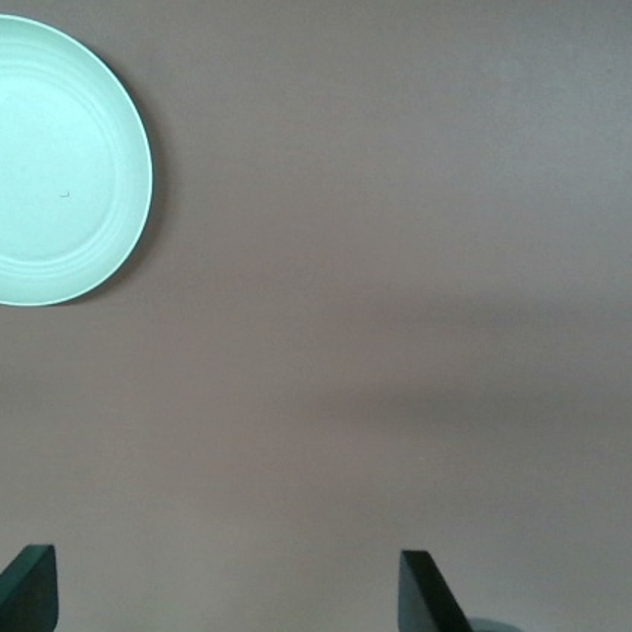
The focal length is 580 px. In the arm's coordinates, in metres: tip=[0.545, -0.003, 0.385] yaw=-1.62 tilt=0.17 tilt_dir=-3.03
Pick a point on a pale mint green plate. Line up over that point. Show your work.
Pale mint green plate: at (8, 151)
Spot straight below the gripper: (243, 299)
Error right in the image: about -0.195 m
Error up in the image: about 0.130 m
Image right, in the arm's axes = (cos(yaw), sin(yaw)) = (cos(-1.62), sin(-1.62)) = (-0.049, -0.999)
Image up, in the arm's axes = (-sin(yaw), cos(yaw)) = (0.999, -0.049)
Move = error right * image right + error up * image up = -0.195 * (-0.049, -0.999) + 0.130 * (0.999, -0.049) = (0.139, 0.188) m
New position = tip + move = (0.545, -0.003) + (0.139, 0.188) = (0.684, 0.185) m
Distance to move = sqrt(0.139^2 + 0.188^2) = 0.234 m
Lined up before moving (within 0.02 m)? 0.234 >= 0.02, so no
